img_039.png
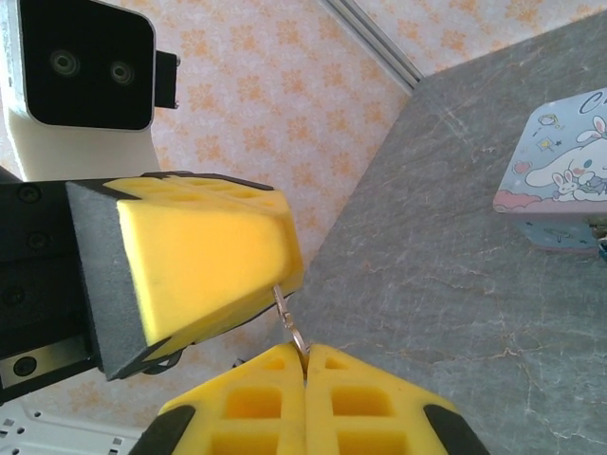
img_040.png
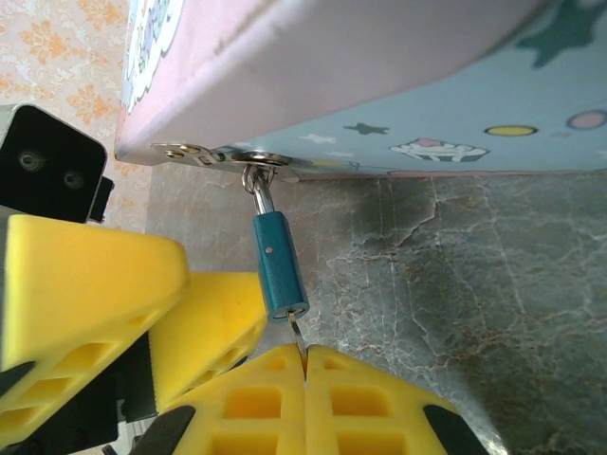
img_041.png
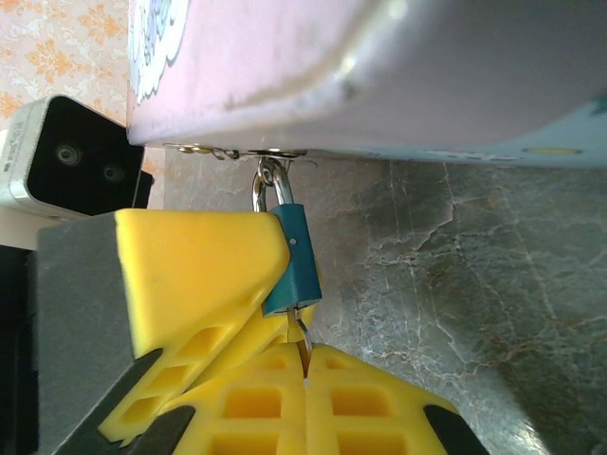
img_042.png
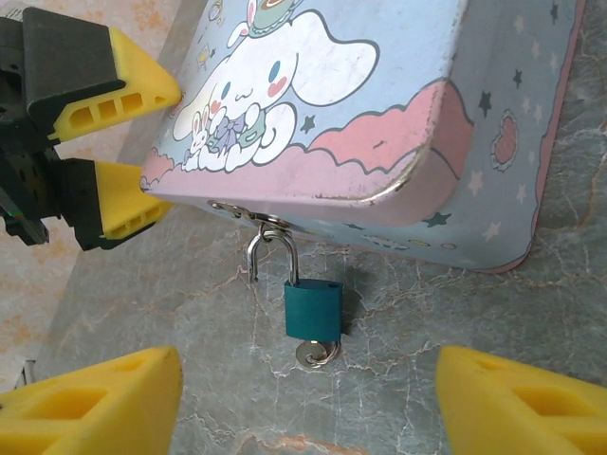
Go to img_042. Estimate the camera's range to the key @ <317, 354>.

Approximately 170mm

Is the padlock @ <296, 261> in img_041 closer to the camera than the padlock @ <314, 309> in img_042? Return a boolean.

True

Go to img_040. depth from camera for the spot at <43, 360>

Approximately 73mm

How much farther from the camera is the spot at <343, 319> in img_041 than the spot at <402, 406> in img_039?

80mm

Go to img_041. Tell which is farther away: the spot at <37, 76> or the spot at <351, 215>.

The spot at <37, 76>

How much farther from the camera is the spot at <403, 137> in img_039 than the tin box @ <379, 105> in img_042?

641mm

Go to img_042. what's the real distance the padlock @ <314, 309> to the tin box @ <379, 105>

Approximately 90mm

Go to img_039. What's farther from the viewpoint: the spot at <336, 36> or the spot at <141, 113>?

The spot at <336, 36>

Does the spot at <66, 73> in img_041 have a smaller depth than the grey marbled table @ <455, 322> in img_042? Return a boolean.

False

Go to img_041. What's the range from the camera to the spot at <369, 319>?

Approximately 130mm

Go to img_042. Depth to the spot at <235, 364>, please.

Approximately 209mm

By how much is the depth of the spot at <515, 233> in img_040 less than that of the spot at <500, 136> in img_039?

423mm

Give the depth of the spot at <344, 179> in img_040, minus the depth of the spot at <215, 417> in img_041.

78mm

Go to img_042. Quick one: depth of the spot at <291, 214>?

Approximately 112mm

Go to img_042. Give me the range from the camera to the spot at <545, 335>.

Approximately 110mm

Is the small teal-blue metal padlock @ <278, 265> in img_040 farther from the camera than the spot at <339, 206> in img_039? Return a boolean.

False

